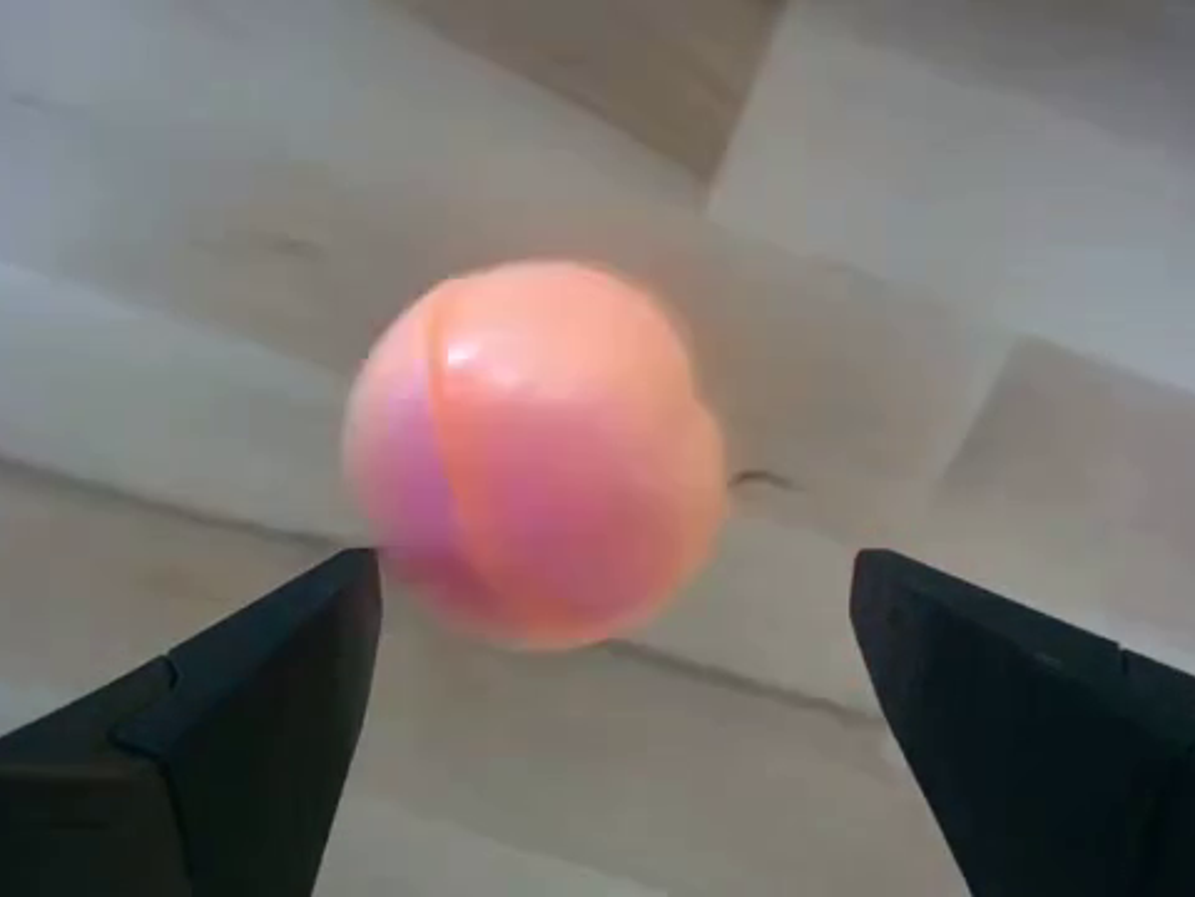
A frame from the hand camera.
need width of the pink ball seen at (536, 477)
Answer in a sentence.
A gripper closing on the pink ball seen at (536, 477) needs an opening of about 2.4 in.

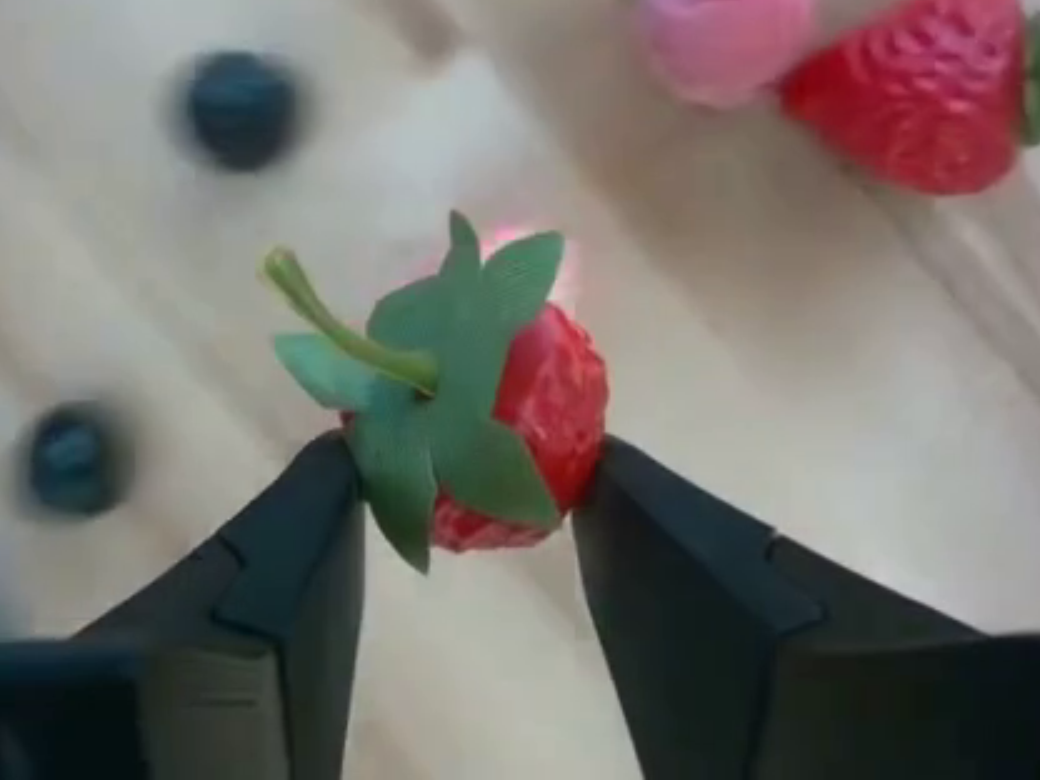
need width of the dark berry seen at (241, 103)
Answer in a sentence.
A gripper closing on the dark berry seen at (241, 103) needs an opening of about 0.8 in.

